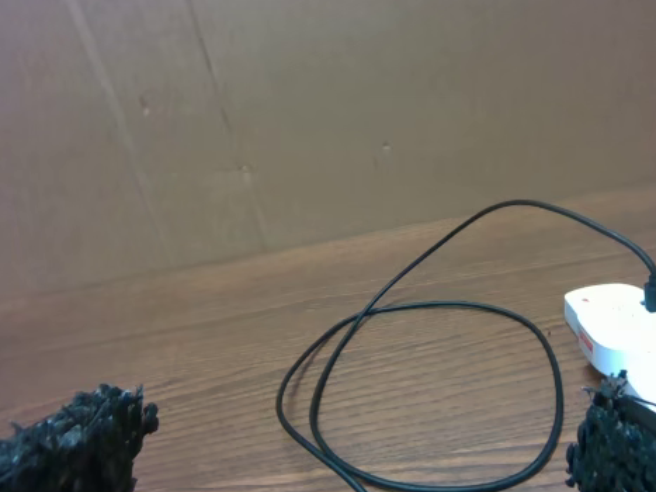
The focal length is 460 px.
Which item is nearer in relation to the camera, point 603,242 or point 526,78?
point 603,242

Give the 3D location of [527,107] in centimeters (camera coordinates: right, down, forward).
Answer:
(25.5, -17.7, 56.0)

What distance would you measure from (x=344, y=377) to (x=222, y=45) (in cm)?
42.1

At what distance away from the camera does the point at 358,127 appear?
1.934ft

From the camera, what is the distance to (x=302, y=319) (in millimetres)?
482

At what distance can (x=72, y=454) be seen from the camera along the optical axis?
0.076m

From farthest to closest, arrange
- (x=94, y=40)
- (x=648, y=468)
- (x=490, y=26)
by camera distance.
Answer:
(x=94, y=40)
(x=490, y=26)
(x=648, y=468)

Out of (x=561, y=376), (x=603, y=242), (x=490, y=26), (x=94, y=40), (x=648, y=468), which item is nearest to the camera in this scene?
(x=648, y=468)

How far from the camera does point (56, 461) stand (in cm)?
7.3

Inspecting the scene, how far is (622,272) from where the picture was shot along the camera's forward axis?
0.413m

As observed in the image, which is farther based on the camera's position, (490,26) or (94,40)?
(94,40)

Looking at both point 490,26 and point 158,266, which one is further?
point 158,266

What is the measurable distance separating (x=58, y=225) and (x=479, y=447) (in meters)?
0.644

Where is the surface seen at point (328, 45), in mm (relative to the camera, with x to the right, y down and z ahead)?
(1, -243, 552)

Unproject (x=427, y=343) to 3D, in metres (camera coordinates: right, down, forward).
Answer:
(0.088, 0.086, 0.395)

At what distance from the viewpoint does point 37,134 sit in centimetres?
63.0

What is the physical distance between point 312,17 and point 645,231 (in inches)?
17.72

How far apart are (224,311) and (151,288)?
167 millimetres

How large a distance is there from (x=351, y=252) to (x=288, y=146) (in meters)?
0.162

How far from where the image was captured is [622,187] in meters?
0.574

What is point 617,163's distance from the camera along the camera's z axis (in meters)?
0.579

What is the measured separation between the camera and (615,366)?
0.275 meters

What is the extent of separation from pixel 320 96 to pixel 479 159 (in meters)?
0.224
